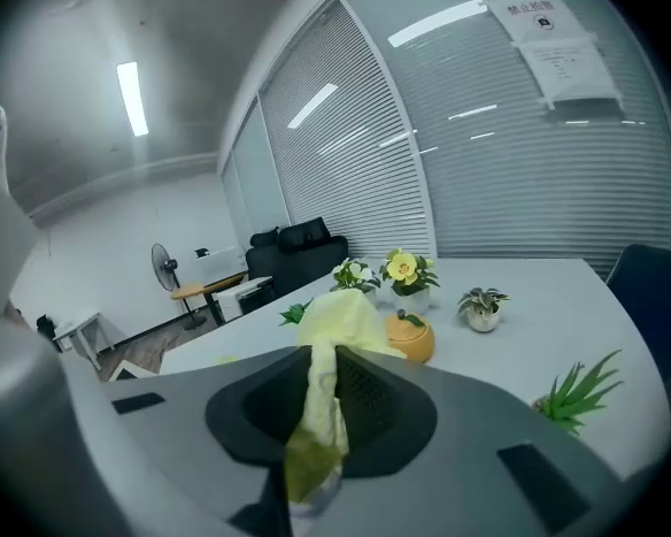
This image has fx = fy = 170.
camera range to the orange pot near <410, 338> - 24.4 centimetres.
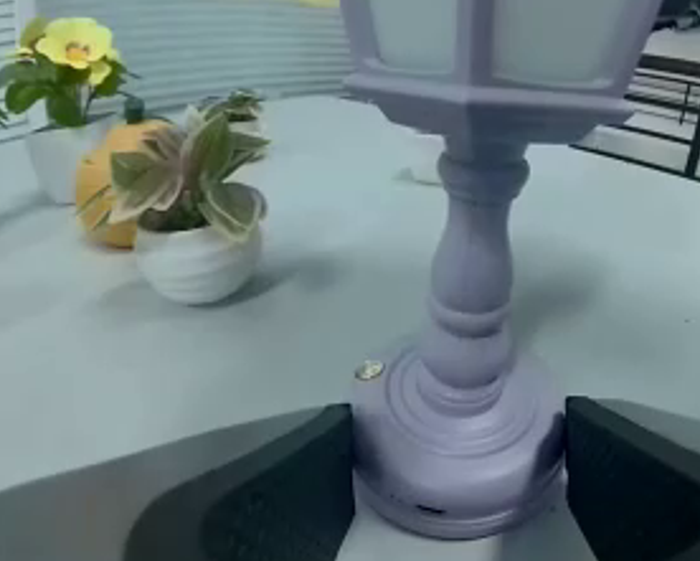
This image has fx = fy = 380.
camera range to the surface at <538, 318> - 16.9 centimetres.
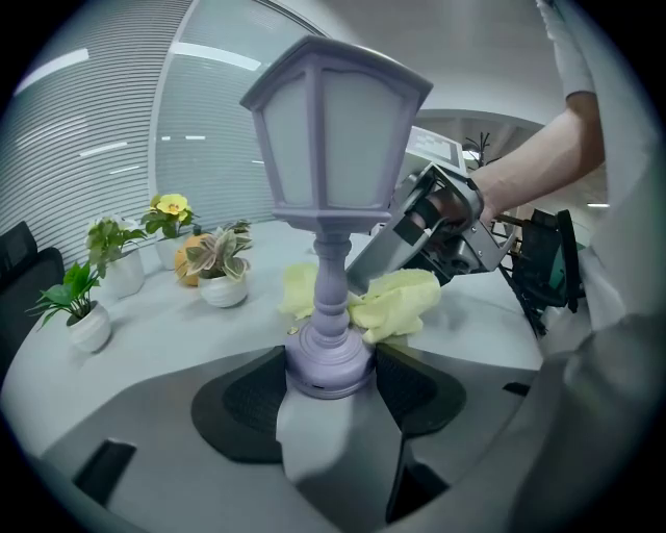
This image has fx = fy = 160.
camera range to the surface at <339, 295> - 8.0 centimetres.
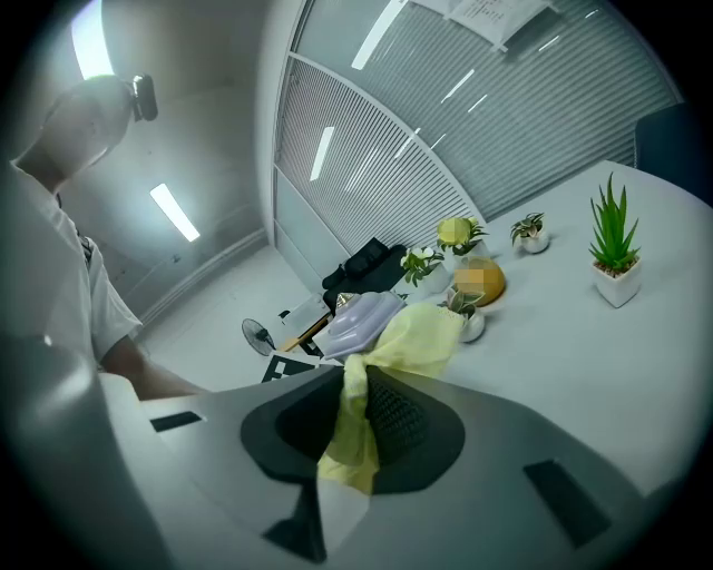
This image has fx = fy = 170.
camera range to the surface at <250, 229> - 315.6 centimetres.
